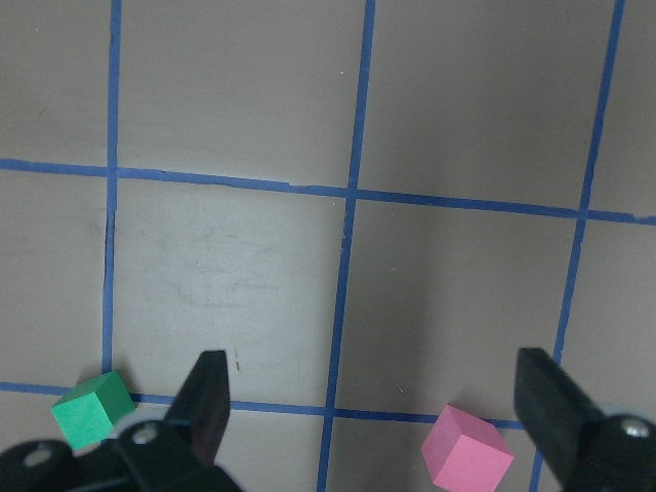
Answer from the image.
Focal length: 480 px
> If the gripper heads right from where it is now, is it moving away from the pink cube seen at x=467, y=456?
no
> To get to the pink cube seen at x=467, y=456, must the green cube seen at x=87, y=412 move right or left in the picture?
right
